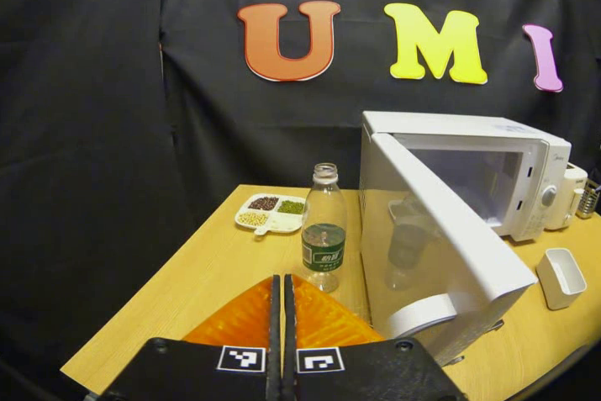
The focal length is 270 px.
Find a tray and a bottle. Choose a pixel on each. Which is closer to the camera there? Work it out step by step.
Tray: pixel (276, 222), depth ≈ 52.6 cm
Bottle: pixel (324, 203), depth ≈ 30.4 cm
Comparison: 30.4 < 52.6
Answer: bottle
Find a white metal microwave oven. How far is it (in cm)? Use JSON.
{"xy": [463, 174], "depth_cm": 51.9}
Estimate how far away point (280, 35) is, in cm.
69.7
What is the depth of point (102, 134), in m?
0.562
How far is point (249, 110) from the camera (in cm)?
74.7
